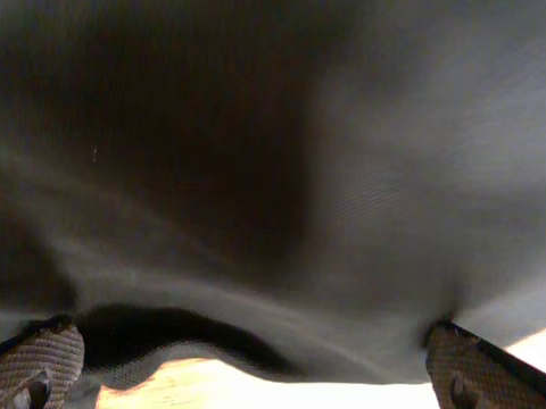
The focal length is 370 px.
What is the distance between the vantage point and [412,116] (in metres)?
0.08

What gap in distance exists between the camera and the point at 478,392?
3.06 inches

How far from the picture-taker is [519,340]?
0.384 ft

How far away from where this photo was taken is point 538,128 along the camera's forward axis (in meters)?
0.08

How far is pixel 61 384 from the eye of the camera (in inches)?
3.36

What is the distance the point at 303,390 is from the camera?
0.13m

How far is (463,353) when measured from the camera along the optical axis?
0.08 m

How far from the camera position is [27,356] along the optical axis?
72 millimetres

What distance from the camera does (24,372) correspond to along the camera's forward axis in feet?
0.23

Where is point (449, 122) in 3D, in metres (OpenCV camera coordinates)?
(0.038, -0.018, 0.081)
